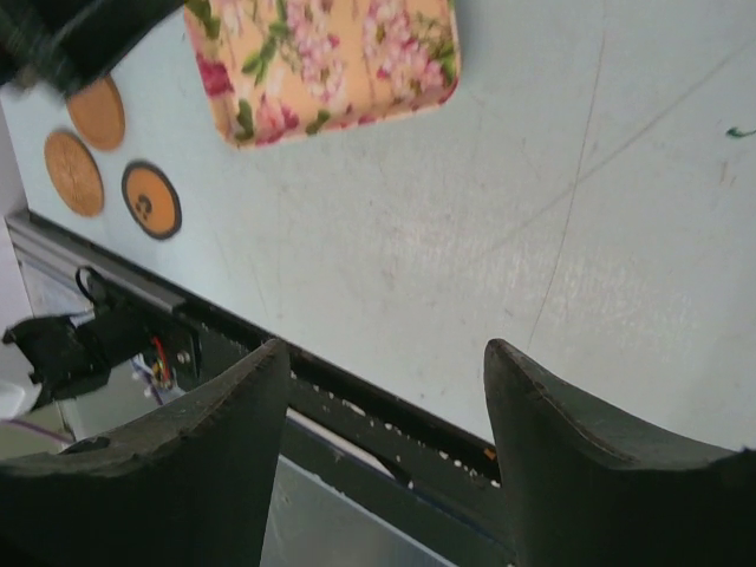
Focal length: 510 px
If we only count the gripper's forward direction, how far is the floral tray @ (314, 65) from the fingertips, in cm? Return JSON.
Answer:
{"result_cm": 25.0}
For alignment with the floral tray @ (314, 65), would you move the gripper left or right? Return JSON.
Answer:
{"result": "left"}
